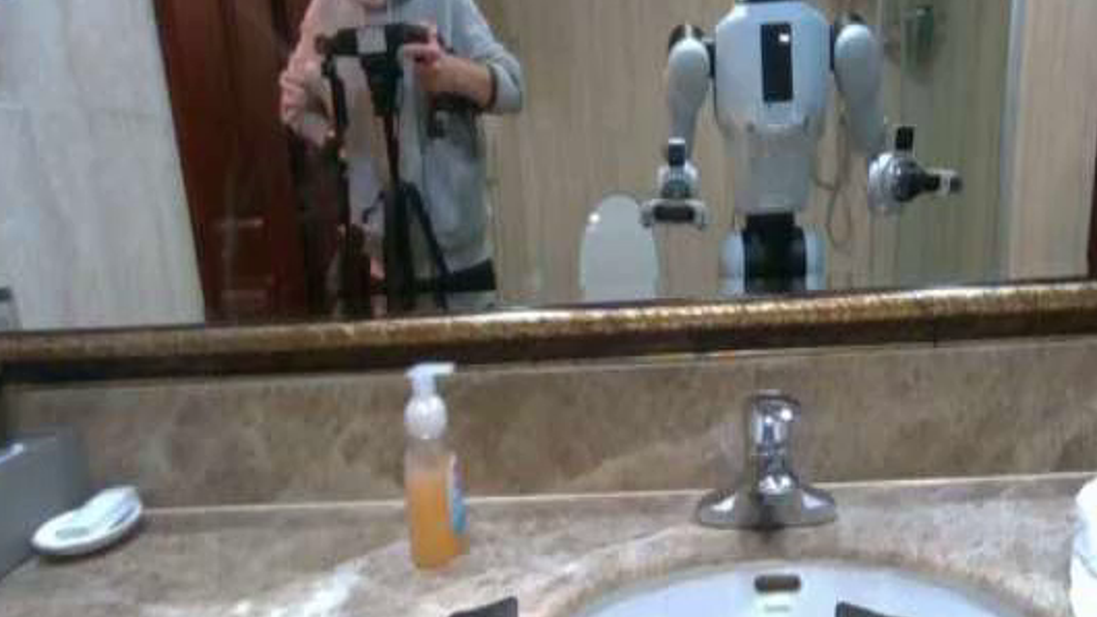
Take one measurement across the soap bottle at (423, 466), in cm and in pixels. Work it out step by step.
Actual size: about 5.0 cm
Opposite edges: (404, 468), (455, 464)
Size in the image = sqrt((455 - 404)^2 + (468 - 464)^2) = 51 px
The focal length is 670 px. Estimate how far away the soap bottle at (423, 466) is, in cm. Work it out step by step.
Depth = focal length * actual size / size in the image = 670 * 5.0 / 51 = 65.7 cm
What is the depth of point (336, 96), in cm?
160.2
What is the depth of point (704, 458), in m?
0.766
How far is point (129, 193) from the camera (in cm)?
117.4
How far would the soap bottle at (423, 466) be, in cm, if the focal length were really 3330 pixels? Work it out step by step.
Depth = focal length * actual size / size in the image = 3330 * 5.0 / 51 = 326.5 cm
